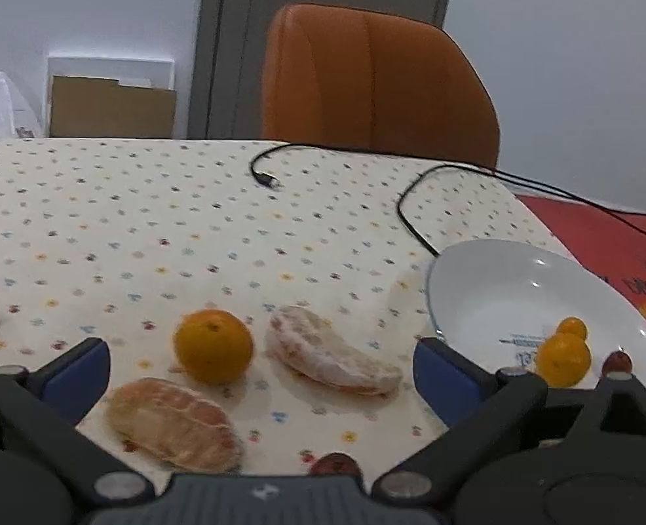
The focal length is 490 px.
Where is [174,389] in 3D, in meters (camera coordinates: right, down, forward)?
(-0.070, 0.062, 0.222)

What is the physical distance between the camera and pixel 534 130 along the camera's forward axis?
1.23 metres

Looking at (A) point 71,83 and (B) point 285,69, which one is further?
(A) point 71,83

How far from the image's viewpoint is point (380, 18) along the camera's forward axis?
71.8 centimetres

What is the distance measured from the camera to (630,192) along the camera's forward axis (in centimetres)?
91.5

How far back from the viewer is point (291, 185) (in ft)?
1.54

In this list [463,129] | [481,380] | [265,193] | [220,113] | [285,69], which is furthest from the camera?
[220,113]

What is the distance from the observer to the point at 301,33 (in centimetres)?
58.9

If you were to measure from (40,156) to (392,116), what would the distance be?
20.86 inches

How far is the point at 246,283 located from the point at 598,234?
1.489 feet

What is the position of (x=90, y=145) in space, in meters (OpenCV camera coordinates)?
(-0.243, -0.122, 0.460)

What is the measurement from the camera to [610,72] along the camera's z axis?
934mm

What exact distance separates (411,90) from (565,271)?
468 millimetres

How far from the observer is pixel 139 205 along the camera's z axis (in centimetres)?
38.7

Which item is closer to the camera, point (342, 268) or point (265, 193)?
point (342, 268)

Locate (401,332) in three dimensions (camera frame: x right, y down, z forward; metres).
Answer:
(0.054, 0.047, 0.325)

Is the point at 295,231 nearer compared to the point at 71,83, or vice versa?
the point at 295,231

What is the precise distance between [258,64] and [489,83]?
0.78 meters

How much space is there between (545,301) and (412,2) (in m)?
1.54

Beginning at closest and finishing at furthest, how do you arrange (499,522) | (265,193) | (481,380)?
(499,522)
(481,380)
(265,193)

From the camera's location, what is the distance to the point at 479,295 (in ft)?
1.17

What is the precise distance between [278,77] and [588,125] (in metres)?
0.85

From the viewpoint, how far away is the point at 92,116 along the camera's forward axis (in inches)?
57.88
